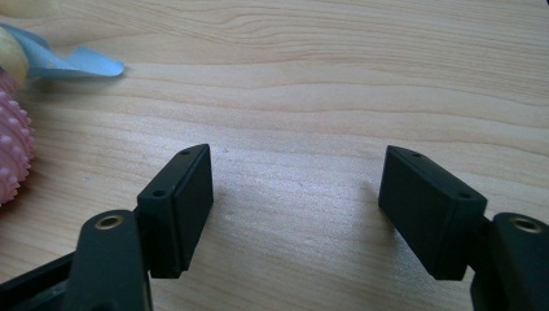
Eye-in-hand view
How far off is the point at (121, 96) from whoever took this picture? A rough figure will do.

13 centimetres

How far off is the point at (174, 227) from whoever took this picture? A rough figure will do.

6 centimetres

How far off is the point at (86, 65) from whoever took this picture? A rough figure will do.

13 centimetres

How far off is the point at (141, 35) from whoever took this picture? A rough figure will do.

15 centimetres

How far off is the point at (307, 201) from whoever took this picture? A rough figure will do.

10 centimetres

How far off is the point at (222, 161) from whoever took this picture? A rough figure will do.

11 centimetres

